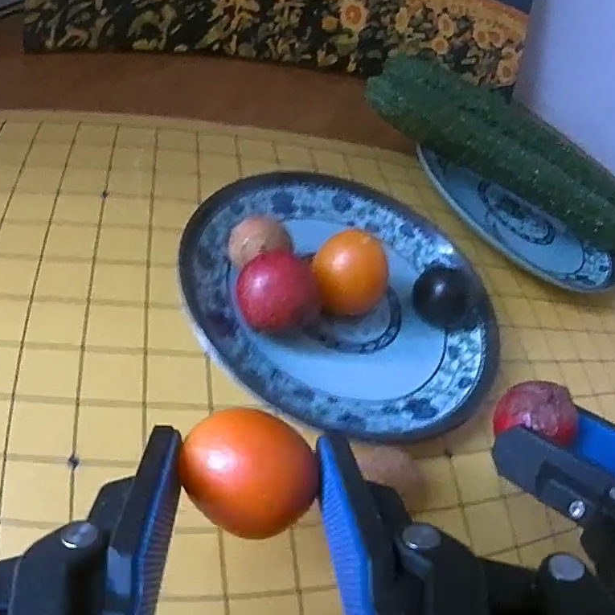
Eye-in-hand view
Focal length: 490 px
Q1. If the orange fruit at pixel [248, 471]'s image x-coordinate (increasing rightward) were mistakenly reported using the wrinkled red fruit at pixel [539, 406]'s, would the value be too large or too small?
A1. Too large

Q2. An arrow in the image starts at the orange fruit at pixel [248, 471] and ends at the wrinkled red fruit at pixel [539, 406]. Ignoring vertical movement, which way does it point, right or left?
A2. Right

